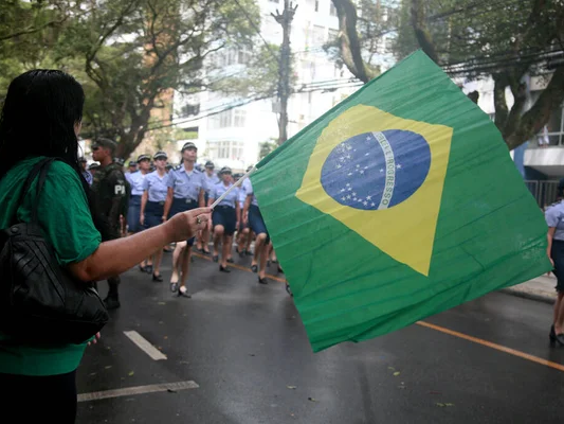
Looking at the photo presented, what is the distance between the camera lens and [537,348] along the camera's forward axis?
6.95 metres

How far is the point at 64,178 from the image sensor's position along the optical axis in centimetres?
182

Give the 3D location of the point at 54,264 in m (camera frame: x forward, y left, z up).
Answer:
(1.73, 0.60, -0.14)

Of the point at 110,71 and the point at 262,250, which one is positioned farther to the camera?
the point at 110,71

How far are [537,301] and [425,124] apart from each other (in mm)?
8330

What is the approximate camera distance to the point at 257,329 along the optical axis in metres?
7.38

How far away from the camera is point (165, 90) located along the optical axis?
29833 mm

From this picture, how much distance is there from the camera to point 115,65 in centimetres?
2676

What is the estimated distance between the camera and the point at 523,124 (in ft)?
49.3

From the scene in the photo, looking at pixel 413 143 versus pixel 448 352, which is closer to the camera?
pixel 413 143

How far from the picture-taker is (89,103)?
30.1m

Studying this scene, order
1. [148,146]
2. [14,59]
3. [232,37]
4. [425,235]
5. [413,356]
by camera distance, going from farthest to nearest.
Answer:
[148,146], [232,37], [14,59], [413,356], [425,235]

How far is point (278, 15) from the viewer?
20.1 metres

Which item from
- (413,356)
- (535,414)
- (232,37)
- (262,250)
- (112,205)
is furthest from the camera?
(232,37)

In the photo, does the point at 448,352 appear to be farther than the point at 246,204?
No

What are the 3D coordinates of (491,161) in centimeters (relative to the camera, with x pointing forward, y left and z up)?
(359, -116, 28)

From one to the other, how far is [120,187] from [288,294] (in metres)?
3.15

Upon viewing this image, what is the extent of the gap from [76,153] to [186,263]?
750 cm

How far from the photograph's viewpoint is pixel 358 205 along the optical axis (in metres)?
3.55

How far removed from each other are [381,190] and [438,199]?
317mm

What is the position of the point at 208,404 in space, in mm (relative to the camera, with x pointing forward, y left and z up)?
(4714, 529, -1391)

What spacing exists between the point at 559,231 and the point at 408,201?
178 inches

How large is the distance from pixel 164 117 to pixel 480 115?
57.4 metres
